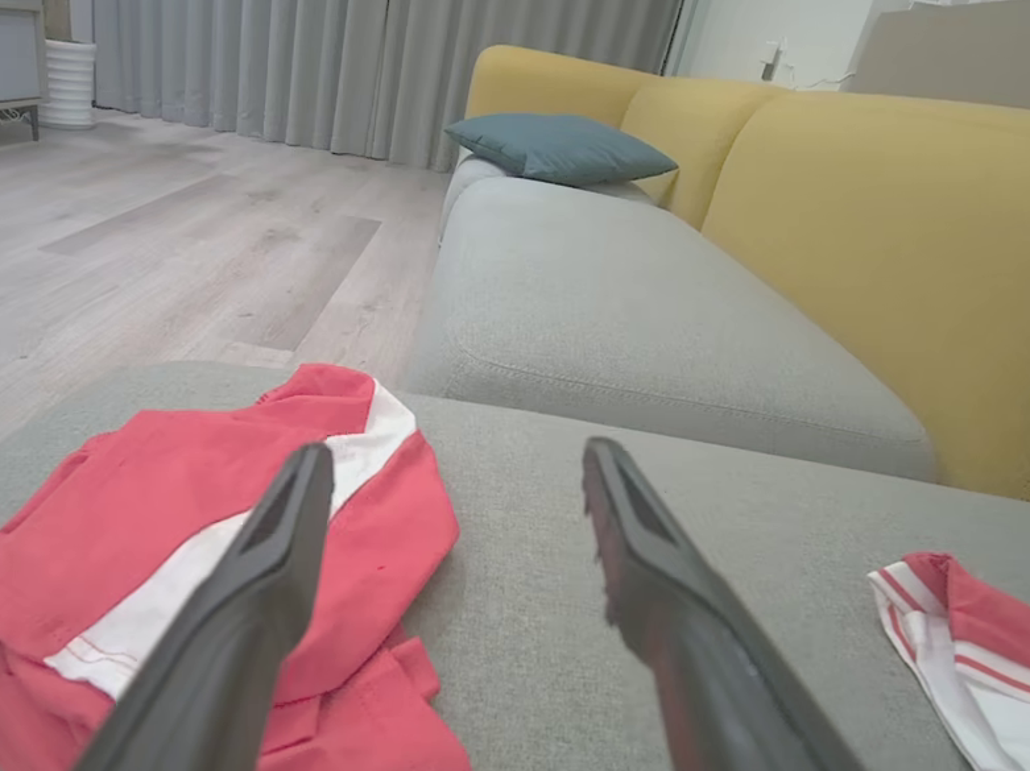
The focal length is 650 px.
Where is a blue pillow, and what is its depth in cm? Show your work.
Pixel: (567, 150)
Opposite edges: (464, 146), (663, 153)
Apparent size = √((663 − 464)² + (153 − 146)²) = 199 px
True size ≈ 53.7 cm
Distance from the camera = focal length × true size / apparent size = 650 × 53.7 / 199 = 175.4 cm
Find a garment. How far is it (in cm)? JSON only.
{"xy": [69, 599], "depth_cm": 22.0}
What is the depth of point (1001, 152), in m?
0.733
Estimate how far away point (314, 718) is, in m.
0.213
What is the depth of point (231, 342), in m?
1.303
